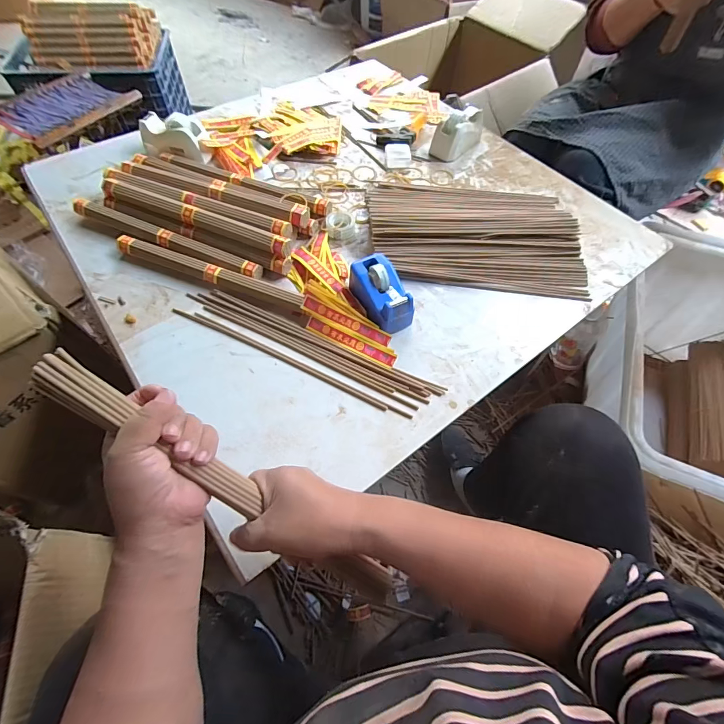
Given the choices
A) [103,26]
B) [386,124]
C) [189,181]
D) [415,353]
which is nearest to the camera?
[415,353]

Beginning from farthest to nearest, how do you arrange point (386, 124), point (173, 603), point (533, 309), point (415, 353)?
point (386, 124)
point (533, 309)
point (415, 353)
point (173, 603)

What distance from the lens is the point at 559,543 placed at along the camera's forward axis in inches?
10.58

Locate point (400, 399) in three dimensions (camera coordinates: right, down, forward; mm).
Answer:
(47, 45, 458)

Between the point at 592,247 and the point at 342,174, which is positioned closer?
the point at 592,247

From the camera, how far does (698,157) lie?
0.803m

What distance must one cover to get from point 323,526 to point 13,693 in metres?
0.327

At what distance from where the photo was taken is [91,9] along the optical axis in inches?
43.47

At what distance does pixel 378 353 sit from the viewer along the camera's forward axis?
48.4 cm

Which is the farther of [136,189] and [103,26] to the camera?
[103,26]

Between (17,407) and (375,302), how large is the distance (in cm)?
57.1

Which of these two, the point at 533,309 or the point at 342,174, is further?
the point at 342,174

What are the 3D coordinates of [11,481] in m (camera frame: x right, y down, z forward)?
(-0.612, 0.208, 0.662)

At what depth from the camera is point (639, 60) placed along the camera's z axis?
78.1cm

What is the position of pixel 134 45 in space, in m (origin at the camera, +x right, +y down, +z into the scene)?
(-0.700, -0.972, 1.166)

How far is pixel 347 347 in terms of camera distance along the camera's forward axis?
0.488m

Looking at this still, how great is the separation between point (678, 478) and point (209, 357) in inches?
26.33

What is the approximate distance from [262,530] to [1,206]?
50.05 inches

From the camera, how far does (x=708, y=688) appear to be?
169 millimetres

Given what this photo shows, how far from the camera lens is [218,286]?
523mm

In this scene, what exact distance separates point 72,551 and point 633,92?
1.253 m

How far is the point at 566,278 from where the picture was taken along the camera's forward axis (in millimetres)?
571

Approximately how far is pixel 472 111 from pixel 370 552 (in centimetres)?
77.0
